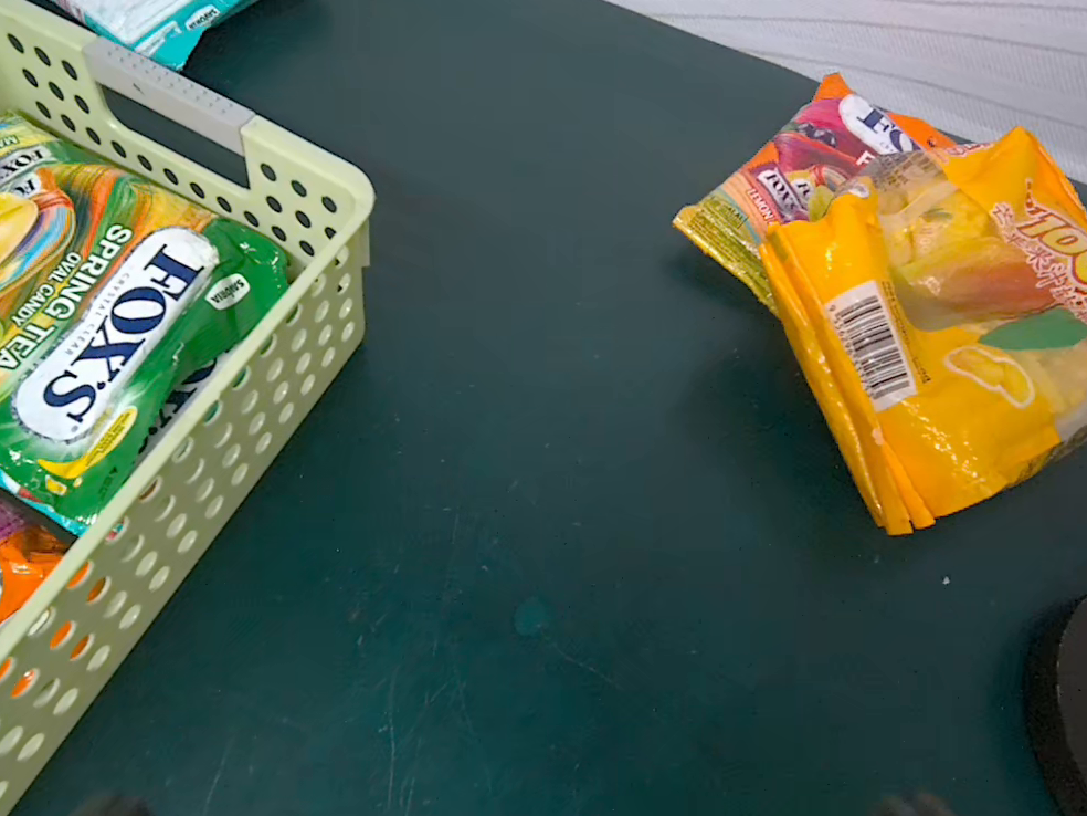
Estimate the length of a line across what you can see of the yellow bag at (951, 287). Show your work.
Physical size ≈ 15.1 cm
Edges: (887, 158), (1041, 466)
Apparent size = √((1041 - 887)² + (466 - 158)²) = 344 px
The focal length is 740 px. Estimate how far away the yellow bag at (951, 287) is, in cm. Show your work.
Distance = focal length · physical size / apparent size = 740 · 15.1 / 344 = 32.5 cm
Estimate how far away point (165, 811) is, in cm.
25.6
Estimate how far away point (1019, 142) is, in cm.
35.5
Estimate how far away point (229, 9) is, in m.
0.425
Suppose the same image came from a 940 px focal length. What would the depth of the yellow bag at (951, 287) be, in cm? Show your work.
Distance = focal length · physical size / apparent size = 940 · 15.1 / 344 = 41.3 cm
